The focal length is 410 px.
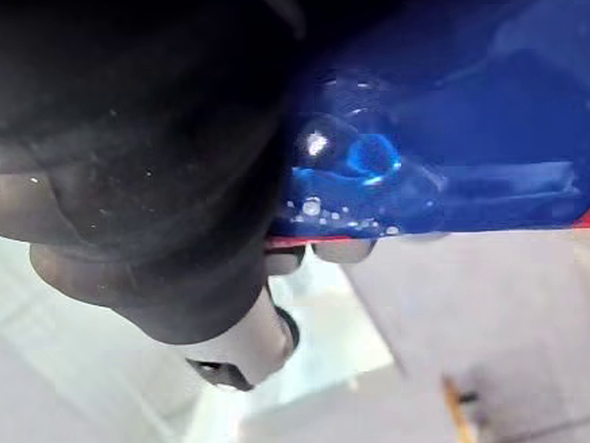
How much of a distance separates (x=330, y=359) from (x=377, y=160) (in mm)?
641

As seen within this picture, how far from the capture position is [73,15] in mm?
43

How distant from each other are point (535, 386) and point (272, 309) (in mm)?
719

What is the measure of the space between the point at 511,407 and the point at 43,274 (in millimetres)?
784

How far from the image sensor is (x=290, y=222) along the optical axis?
0.084m

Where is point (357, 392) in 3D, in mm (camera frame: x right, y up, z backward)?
(108, -298, -687)

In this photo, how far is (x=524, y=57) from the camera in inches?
2.56

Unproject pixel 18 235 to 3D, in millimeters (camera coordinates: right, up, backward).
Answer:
(-43, -2, -64)

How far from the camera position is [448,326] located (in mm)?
623

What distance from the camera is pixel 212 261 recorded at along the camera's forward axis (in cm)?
7.2

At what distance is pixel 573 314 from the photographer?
1.921 feet

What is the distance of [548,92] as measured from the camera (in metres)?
0.067

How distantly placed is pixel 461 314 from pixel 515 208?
0.593 meters

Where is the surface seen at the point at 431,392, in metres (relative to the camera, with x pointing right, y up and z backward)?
(0.234, -0.293, -0.673)

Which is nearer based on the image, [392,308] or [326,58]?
[326,58]

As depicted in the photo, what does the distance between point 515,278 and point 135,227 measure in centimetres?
62.5

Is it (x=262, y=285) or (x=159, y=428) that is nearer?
(x=262, y=285)

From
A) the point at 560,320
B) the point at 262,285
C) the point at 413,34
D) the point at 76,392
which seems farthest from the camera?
the point at 76,392

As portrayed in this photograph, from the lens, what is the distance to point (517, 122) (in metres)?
0.071

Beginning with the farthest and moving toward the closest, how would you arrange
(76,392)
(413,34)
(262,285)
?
(76,392) → (262,285) → (413,34)

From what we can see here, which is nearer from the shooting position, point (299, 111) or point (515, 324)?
point (299, 111)

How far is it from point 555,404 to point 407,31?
31.33 inches

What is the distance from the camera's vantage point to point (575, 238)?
541 mm
